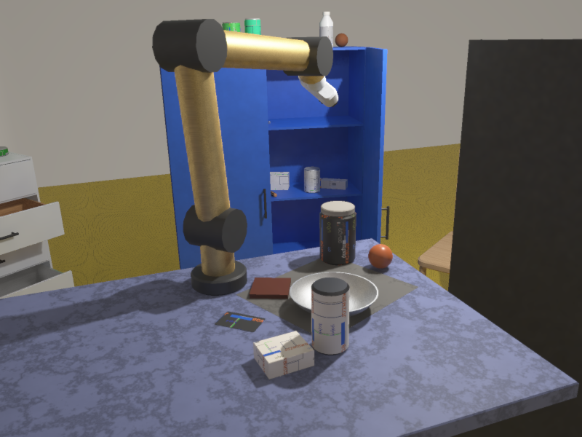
farther-by the jar at [337, 232] vs the card at [240, 321]: 20.7 centimeters
extra camera distance the surface at [209, 259] compared to the can at [329, 315]: 25.2 centimeters
the surface at [353, 153] depth from viewpoint: 246.4 centimeters
straight-line distance the can at [329, 315] to the jar at [337, 232]: 37.8 centimeters
depth reading for the box at [283, 355]: 86.0 centimeters
depth reading for the surface at [373, 264]: 122.6 centimeters
